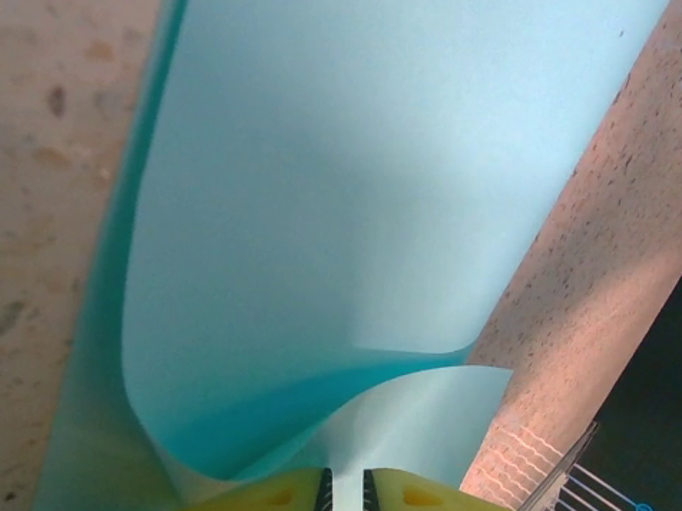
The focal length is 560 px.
So how far away from us is pixel (x=520, y=103) in this picture, in inches? A rough figure will do.
4
So how far away from us is pixel (x=529, y=201) in this picture, in inches? A rough figure will do.
4
So how far away from us is pixel (x=545, y=395) in this picture, in inches? A rough figure will do.
10
So how far away from us is pixel (x=466, y=70) in this picture, in inches? A rough figure will do.
3
So how far away from us is pixel (x=505, y=255) in this picture, in inches? A rough figure will do.
4
So how far away from us is pixel (x=621, y=192) in this picture, in inches? A rough figure will do.
7
Distance between pixel (x=545, y=395) and pixel (x=267, y=298) please
Give it in inches. A rough figure will do.
9
